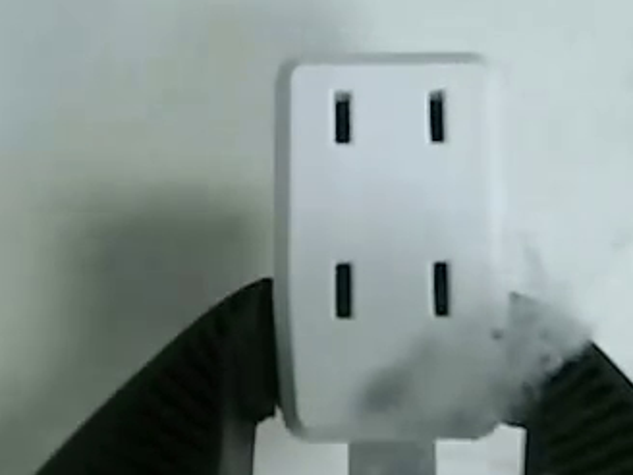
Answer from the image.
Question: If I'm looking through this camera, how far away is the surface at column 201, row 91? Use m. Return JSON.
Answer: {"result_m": 0.180}

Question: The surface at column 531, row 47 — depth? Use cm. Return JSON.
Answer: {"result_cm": 18.1}

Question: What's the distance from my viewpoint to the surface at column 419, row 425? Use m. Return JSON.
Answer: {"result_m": 0.112}

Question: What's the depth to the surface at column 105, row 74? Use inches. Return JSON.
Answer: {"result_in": 7.1}

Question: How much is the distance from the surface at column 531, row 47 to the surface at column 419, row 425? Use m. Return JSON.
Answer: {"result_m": 0.100}

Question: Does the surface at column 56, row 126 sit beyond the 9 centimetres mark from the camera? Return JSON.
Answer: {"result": true}

